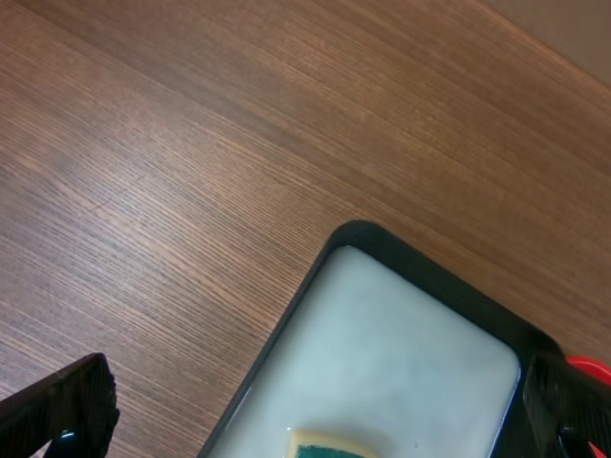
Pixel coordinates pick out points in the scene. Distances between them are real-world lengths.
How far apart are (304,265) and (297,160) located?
0.08 metres

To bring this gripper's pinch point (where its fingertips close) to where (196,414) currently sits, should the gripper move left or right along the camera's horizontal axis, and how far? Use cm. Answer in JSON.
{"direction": "left", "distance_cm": 7.1}

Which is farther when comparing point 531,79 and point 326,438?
point 531,79

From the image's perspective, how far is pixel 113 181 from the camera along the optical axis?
0.30m

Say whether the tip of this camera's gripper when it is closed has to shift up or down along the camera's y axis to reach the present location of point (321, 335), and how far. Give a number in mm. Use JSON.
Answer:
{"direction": "down", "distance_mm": 39}

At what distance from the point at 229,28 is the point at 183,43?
4.1 cm

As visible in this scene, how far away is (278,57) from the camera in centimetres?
34.8

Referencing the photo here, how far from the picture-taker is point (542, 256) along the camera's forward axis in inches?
13.20

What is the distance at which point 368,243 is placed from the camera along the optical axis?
0.979 feet

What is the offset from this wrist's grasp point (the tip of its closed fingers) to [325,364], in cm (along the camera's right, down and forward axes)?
(1.1, 5.8, 18.5)

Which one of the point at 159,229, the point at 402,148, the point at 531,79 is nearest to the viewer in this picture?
the point at 159,229

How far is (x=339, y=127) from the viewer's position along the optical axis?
33.8cm

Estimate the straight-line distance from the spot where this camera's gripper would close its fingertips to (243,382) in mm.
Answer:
190

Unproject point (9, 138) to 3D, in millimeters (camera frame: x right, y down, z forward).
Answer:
(-205, -63, 293)

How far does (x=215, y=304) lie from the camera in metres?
0.28

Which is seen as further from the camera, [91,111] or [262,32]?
[262,32]

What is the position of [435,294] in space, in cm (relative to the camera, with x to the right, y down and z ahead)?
(9.6, 4.8, 30.0)

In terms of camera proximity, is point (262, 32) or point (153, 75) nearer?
point (153, 75)

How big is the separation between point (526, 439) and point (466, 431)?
0.124ft

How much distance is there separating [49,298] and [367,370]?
214 mm

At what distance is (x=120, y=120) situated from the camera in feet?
1.01

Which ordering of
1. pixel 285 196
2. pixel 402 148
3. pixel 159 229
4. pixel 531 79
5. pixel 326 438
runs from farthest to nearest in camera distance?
1. pixel 531 79
2. pixel 402 148
3. pixel 285 196
4. pixel 159 229
5. pixel 326 438

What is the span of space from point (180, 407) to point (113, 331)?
0.212ft

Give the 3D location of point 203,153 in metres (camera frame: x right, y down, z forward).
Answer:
(-0.076, -0.057, 0.313)

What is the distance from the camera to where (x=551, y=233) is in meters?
0.34

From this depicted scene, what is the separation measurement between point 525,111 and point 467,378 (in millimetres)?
249

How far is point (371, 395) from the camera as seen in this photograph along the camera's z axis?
27.9 cm
